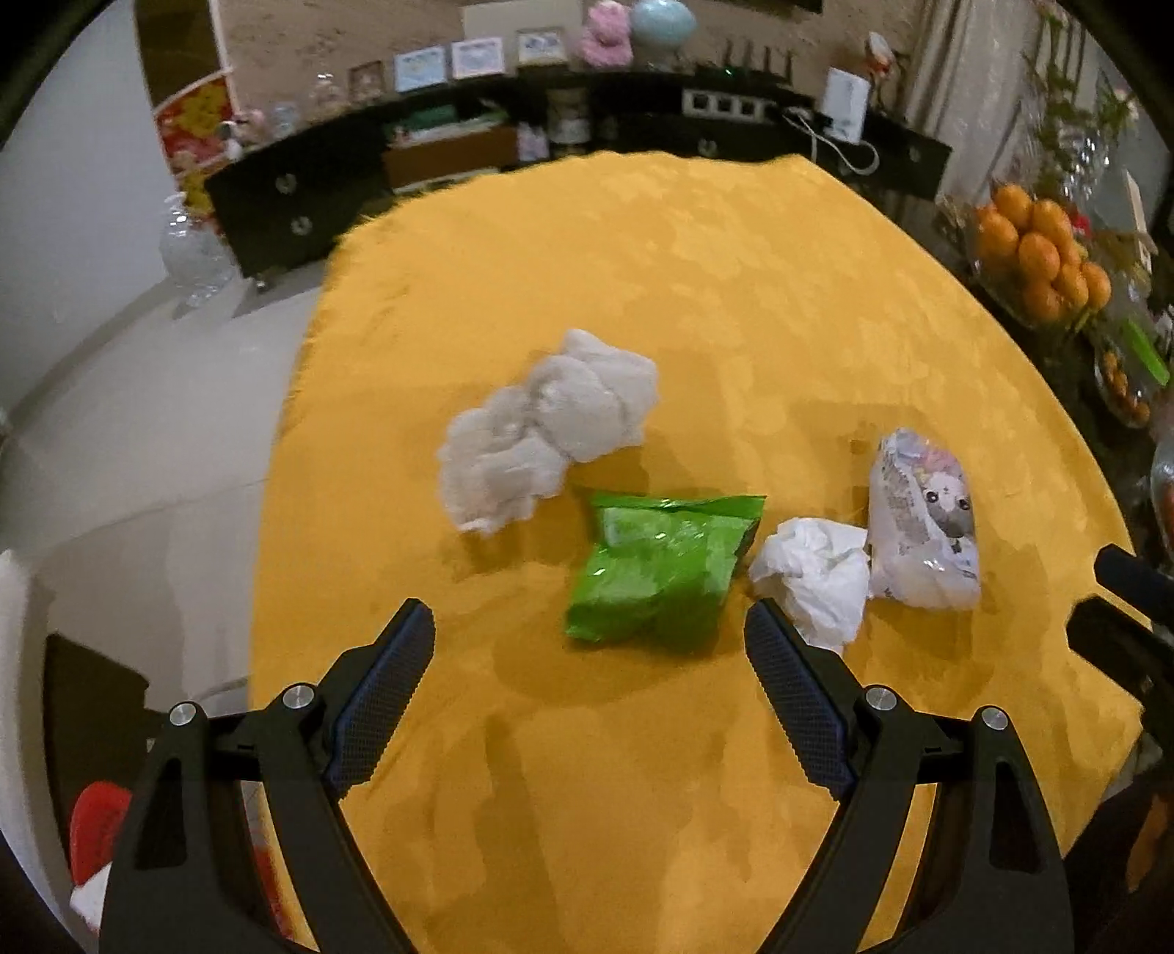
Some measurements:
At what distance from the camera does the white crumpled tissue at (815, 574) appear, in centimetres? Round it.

13 cm

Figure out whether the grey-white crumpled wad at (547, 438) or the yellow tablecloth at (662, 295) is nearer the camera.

the grey-white crumpled wad

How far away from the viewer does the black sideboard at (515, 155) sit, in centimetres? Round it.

96 cm

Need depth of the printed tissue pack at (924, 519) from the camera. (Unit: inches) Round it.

5 in

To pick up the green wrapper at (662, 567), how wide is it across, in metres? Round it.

0.05 m

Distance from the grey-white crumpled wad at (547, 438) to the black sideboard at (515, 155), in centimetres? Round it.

121 cm

